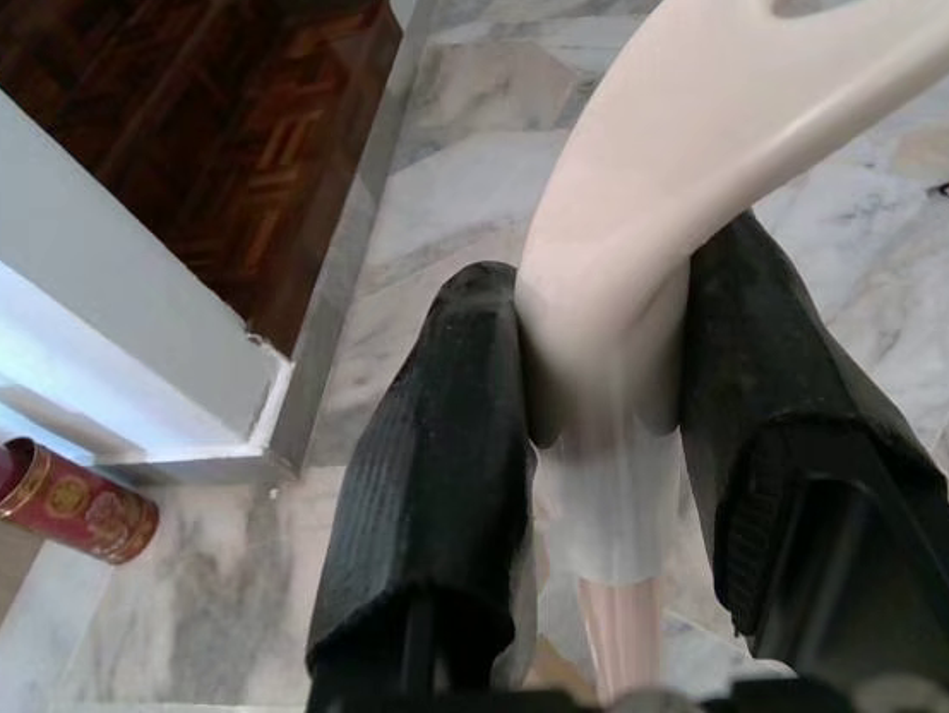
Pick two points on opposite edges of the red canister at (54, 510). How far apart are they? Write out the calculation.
True span ~ 9.6 cm
Edge pixels: (45, 536), (72, 464)
Span in pixels = sqrt((72 - 45)**2 + (536 - 464)**2) = 77 px
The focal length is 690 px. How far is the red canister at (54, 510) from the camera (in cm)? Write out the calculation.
Distance from the camera = focal length * true span / span in pixels = 690 * 9.6 / 77 = 86.0 cm
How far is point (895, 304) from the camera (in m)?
0.890
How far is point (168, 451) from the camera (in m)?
0.979
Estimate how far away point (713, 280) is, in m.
0.073
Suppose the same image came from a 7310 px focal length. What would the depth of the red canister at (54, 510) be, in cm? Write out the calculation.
Distance from the camera = focal length * true span / span in pixels = 7310 * 9.6 / 77 = 911.4 cm
